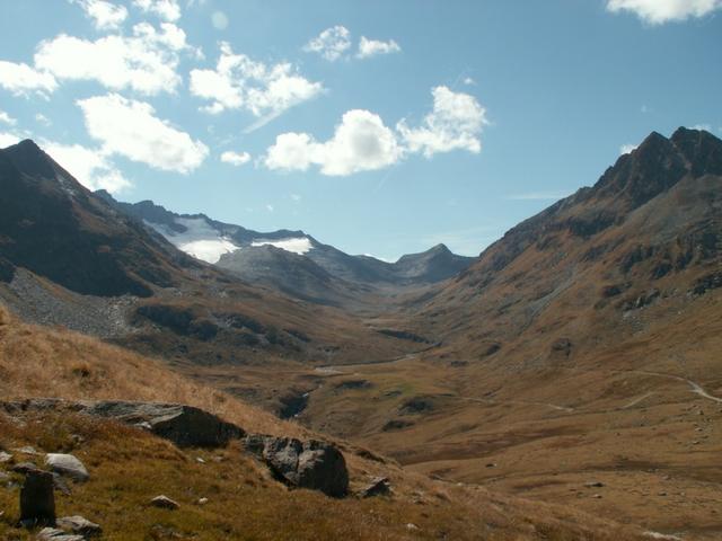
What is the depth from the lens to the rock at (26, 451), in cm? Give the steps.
Opposite edges: (16, 448), (39, 453)
True size parallel to the image plane ≈ 29.0 cm
Size in pixels = √((39 - 16)² + (453 - 448)²) = 24 px
Focal length ≈ 730 px
Distance = focal length · true size / size in pixels = 730 · 29.0 / 24 = 882.1 cm
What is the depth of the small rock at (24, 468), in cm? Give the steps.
Opposite edges: (11, 469), (36, 467)
True size parallel to the image plane ≈ 27.6 cm
Size in pixels = √((36 - 11)² + (469 - 467)²) = 25 px
Distance = focal length · true size / size in pixels = 730 · 27.6 / 25 = 805.9 cm
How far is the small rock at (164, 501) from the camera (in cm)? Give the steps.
Opposite edges: (150, 499), (178, 505)
True size parallel to the image plane ≈ 29.7 cm
Size in pixels = √((178 - 150)² + (505 - 499)²) = 29 px
Distance = focal length · true size / size in pixels = 730 · 29.7 / 29 = 747.6 cm
